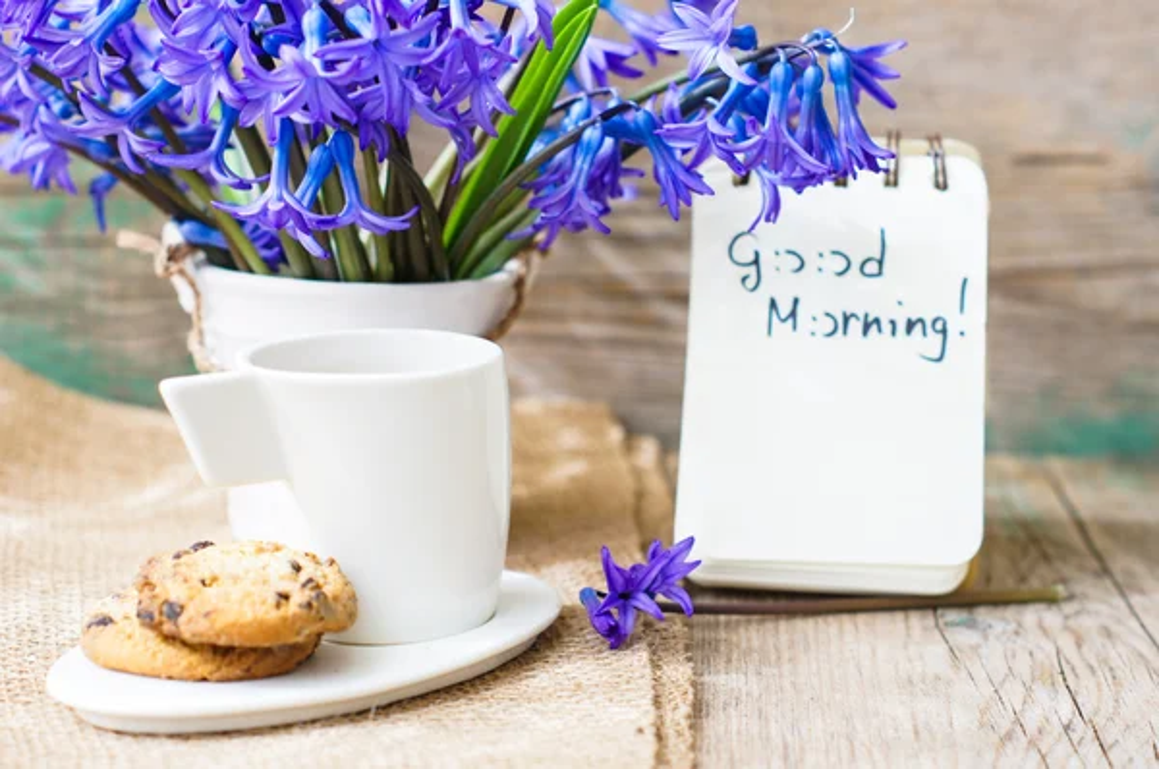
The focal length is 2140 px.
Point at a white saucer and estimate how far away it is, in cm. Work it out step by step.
Position in the image: (311, 681)
Edge pixels: (80, 715), (551, 623)
Apparent span = √((551 - 80)² + (715 - 623)²) = 480 px
Real span ≈ 13.4 cm
Distance = focal length · real span / apparent span = 2140 · 13.4 / 480 = 59.7 cm
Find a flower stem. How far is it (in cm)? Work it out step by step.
Position in the image: (876, 601)
Edge pixels: (663, 609), (1065, 594)
Apparent span = √((1065 - 663)² + (609 - 594)²) = 402 px
Real span ≈ 13.5 cm
Distance = focal length · real span / apparent span = 2140 · 13.5 / 402 = 71.9 cm
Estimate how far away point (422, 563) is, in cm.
62.6
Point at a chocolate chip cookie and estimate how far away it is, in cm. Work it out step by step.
Position in the image: (174, 655)
Edge pixels: (82, 632), (304, 661)
Apparent span = √((304 - 82)² + (661 - 632)²) = 224 px
Real span ≈ 6.2 cm
Distance = focal length · real span / apparent span = 2140 · 6.2 / 224 = 59.2 cm
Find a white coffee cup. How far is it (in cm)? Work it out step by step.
Position in the image: (373, 462)
Edge pixels: (242, 354), (501, 570)
Apparent span = √((501 - 242)² + (570 - 354)²) = 337 px
Real span ≈ 9.8 cm
Distance = focal length · real span / apparent span = 2140 · 9.8 / 337 = 62.2 cm
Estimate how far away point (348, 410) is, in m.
0.61
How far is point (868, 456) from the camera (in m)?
0.71
